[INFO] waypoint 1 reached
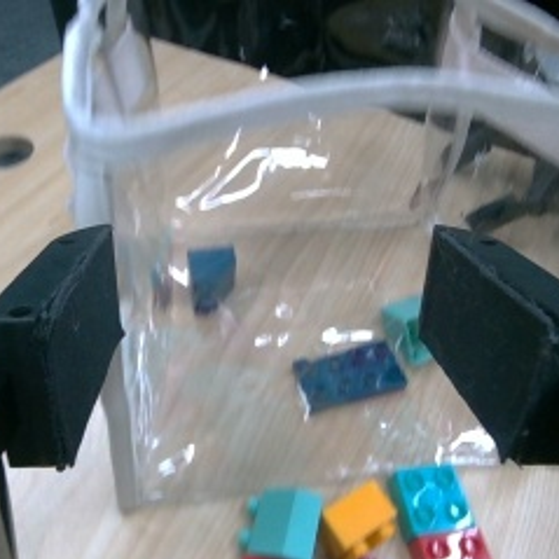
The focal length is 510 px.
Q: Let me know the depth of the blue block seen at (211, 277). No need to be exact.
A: approximately 33cm
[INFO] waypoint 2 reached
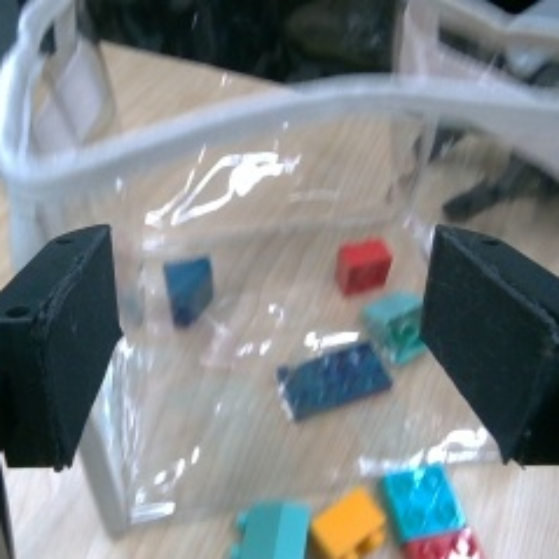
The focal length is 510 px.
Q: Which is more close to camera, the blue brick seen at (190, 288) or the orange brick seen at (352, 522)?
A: the orange brick
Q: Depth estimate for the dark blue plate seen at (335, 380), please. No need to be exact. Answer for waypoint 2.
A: approximately 31cm
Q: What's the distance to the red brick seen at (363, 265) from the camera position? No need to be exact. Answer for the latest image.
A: approximately 34cm
